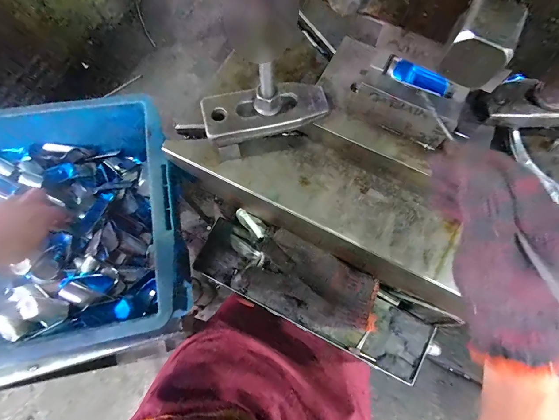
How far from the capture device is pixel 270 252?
0.471 metres

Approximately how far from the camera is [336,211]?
1.227 ft

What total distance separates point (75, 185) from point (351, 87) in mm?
493

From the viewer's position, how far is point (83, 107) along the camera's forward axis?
1.493 feet

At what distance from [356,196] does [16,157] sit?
0.568 meters

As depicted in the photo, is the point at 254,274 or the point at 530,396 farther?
the point at 254,274

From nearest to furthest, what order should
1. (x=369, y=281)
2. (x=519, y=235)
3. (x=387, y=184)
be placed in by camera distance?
(x=519, y=235)
(x=387, y=184)
(x=369, y=281)

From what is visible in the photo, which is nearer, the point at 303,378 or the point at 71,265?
the point at 71,265

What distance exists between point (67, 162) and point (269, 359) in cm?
51.0

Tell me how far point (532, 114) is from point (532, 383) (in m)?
0.326

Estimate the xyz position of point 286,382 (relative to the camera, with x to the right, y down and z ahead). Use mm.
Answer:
(13, 303, 514)

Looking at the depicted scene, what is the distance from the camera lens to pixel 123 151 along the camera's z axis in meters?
0.563

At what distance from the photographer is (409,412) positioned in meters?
1.036

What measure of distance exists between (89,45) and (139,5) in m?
0.355

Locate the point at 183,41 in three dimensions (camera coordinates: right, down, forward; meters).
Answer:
(-0.565, -0.996, 1.721)

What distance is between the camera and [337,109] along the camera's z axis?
0.387 meters

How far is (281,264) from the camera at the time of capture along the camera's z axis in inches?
18.45

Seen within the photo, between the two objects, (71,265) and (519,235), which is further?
(71,265)

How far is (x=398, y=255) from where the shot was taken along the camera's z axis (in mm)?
359

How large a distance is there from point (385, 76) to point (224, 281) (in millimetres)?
382

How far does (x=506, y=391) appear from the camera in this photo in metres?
0.209

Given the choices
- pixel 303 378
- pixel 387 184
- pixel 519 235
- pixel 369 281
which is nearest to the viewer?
pixel 519 235

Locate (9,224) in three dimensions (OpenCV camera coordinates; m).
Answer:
(-0.327, 0.017, 0.354)
